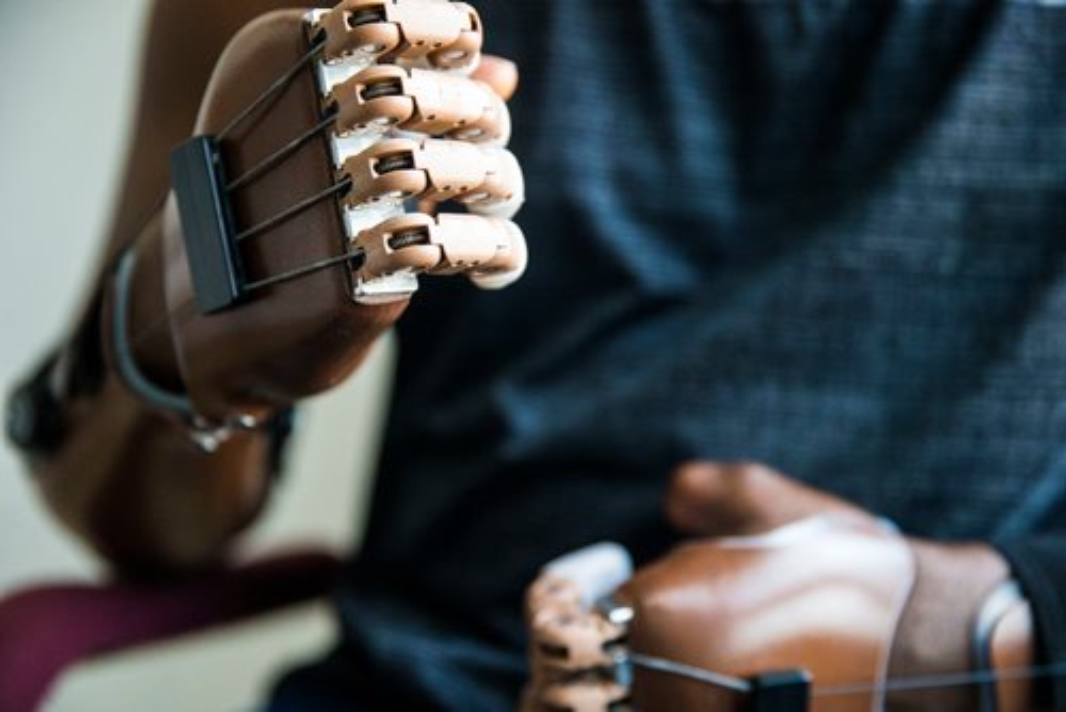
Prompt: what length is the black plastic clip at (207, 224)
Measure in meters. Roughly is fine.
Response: Approximately 0.06 m.

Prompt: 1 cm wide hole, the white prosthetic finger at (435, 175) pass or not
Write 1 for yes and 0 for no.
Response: 0

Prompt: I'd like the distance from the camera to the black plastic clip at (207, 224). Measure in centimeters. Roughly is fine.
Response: It's about 73 cm away.

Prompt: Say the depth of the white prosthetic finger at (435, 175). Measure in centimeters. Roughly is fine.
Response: It's 68 cm away.

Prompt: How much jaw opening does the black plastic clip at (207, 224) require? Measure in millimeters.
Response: Around 18 mm, I'd say.

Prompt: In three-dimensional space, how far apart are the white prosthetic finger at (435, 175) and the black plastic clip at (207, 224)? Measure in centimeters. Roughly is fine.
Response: Close to 10 cm.

